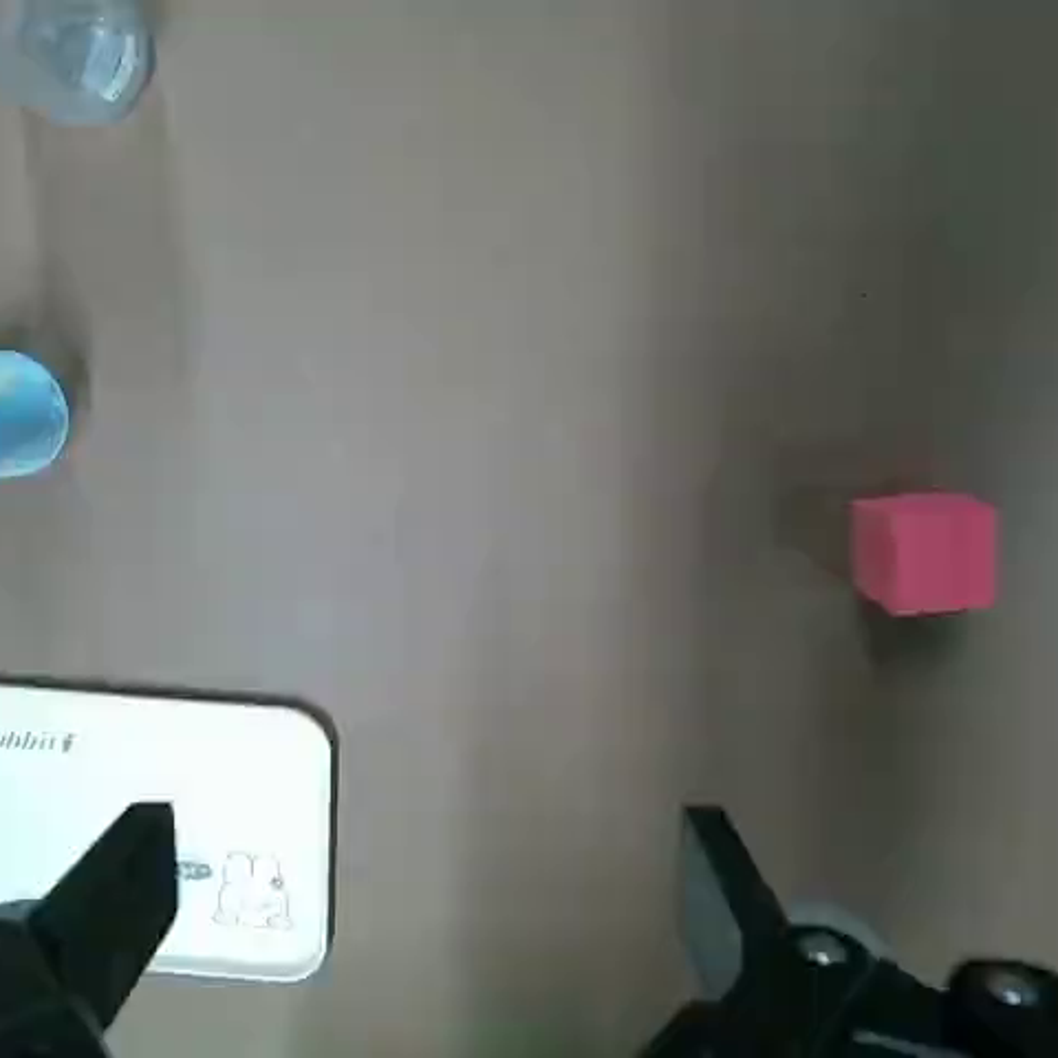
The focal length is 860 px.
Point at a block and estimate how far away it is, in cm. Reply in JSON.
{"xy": [922, 545], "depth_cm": 50.0}
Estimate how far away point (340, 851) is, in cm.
62.2
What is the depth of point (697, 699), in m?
0.586
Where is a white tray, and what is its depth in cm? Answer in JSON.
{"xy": [20, 770], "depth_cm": 61.4}
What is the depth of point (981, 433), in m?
0.540
